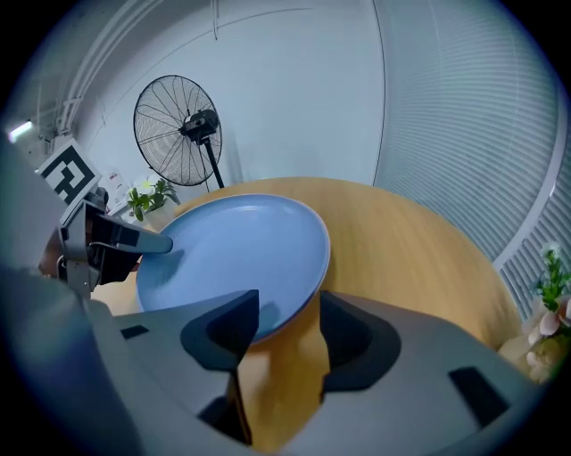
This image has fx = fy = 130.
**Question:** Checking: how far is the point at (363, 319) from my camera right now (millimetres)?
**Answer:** That's 49 millimetres.

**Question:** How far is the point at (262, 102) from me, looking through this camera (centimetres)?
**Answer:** 91 centimetres.

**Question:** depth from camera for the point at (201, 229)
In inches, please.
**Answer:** I'd say 7 inches.

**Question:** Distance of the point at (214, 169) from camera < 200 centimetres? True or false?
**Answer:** true

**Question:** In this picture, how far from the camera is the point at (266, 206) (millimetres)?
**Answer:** The camera is 195 millimetres from the point at (266, 206).

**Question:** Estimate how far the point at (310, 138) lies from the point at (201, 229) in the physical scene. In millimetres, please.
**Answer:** Approximately 1177 millimetres.

